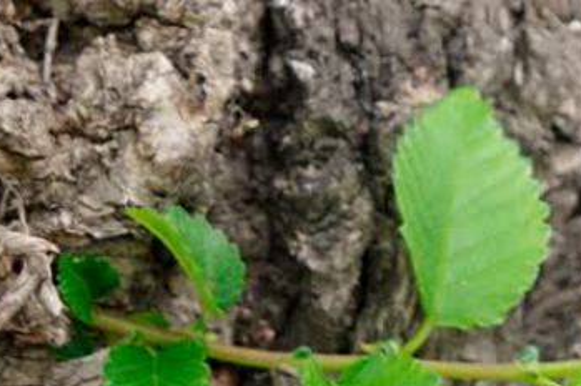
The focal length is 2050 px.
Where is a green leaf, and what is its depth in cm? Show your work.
Position in the image: (468, 213)
Endpoints: (450, 94), (485, 325)
Size in pixels = √((485 - 450)² + (325 - 94)²) = 234 px
Actual size ≈ 4.0 cm
Depth = focal length · actual size / size in pixels = 2050 · 4.0 / 234 = 35.0 cm
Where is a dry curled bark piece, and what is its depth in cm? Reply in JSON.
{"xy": [2, 296], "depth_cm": 33.5}
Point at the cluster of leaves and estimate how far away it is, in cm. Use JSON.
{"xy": [471, 288], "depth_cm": 35.4}
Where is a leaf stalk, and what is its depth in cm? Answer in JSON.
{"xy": [432, 365], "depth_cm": 35.4}
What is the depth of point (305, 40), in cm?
37.0
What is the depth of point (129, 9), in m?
0.354
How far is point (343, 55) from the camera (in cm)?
37.2
